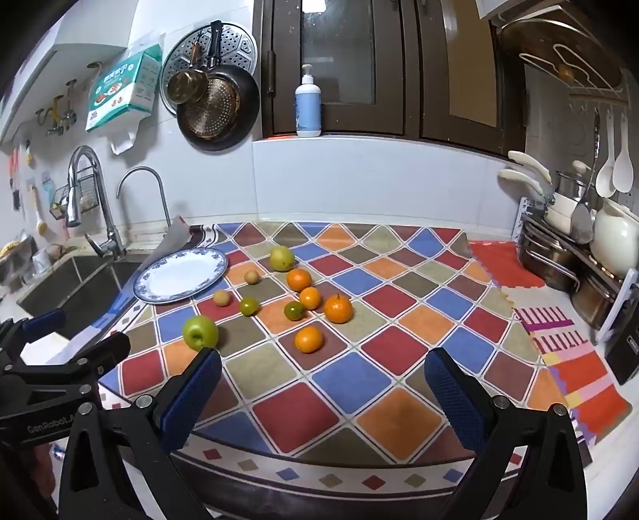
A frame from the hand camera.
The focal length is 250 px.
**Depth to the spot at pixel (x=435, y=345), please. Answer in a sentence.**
It's about 306mm away.

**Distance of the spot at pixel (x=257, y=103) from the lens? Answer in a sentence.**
Its depth is about 450mm.

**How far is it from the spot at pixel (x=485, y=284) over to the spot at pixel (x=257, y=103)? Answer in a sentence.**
They're about 631mm apart.

